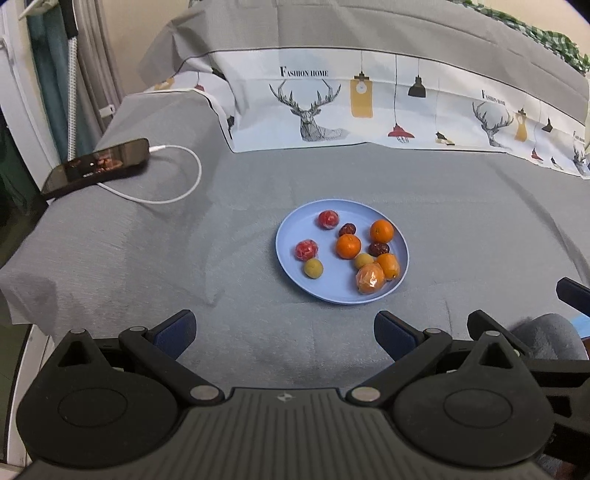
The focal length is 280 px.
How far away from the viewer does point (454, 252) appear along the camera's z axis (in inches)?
15.95

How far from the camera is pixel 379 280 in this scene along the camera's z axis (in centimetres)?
34.2

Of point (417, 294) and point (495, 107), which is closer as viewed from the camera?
point (417, 294)

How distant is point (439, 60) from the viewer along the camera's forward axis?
0.548 m

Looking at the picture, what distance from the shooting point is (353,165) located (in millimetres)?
563

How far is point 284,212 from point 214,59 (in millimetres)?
457

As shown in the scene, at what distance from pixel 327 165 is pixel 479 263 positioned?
1.194ft

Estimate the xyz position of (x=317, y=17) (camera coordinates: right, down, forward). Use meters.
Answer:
(0.077, -0.582, 0.516)

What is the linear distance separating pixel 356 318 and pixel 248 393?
0.302 m

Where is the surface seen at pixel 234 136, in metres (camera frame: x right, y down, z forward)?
(-0.128, -0.264, 0.617)

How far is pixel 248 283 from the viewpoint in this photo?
371 mm

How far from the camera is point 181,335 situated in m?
0.118

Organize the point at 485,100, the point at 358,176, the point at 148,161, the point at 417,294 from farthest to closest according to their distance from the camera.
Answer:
the point at 485,100 → the point at 358,176 → the point at 417,294 → the point at 148,161

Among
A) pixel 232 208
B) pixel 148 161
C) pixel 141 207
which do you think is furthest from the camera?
pixel 232 208

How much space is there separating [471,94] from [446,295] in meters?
0.662

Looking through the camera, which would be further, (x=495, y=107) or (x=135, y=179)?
(x=495, y=107)

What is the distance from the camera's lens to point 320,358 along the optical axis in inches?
12.22

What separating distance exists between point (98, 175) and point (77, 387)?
307 millimetres

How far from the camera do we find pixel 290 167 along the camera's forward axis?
55.8cm

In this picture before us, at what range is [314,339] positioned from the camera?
32.6cm

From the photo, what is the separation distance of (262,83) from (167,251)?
515mm

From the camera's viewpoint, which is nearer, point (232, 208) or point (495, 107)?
point (232, 208)

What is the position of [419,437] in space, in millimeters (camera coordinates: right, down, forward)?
(27, 40, 42)
